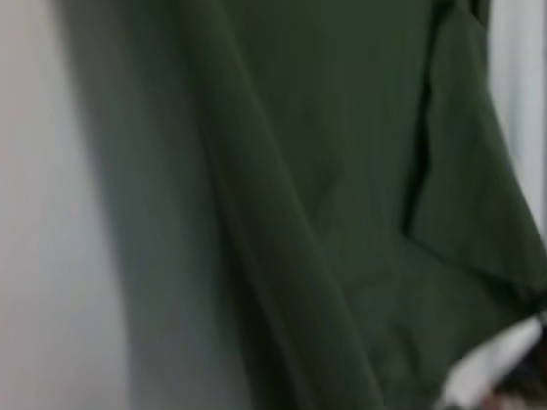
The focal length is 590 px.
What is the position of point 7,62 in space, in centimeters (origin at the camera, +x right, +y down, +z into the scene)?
(-7.6, -4.1, 17.0)

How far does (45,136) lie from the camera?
0.18 m

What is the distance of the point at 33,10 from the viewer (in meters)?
0.18

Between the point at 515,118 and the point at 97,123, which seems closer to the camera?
the point at 97,123

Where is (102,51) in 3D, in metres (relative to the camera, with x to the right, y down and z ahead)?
(-0.057, -0.051, 0.198)

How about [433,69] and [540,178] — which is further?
[540,178]

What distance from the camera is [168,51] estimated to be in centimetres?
21.4

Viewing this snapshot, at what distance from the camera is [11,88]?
0.17m

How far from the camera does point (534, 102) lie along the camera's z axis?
0.79 m

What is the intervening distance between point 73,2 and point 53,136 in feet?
0.14

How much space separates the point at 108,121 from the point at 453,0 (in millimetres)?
356

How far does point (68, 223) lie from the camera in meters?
0.19

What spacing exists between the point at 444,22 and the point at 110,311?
36.2cm

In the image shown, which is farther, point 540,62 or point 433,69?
point 540,62

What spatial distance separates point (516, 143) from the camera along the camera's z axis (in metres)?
0.69

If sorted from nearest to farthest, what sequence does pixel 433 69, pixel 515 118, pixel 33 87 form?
pixel 33 87 < pixel 433 69 < pixel 515 118

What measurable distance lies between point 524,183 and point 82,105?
25.93 inches

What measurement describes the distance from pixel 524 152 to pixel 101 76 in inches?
25.48

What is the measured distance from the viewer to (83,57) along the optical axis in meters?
0.19

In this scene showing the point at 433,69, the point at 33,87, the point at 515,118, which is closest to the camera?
the point at 33,87

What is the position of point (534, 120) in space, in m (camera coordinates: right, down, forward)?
(0.338, -0.109, 0.794)

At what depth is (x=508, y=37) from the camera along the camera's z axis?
0.66 meters

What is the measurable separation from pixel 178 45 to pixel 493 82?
18.31 inches
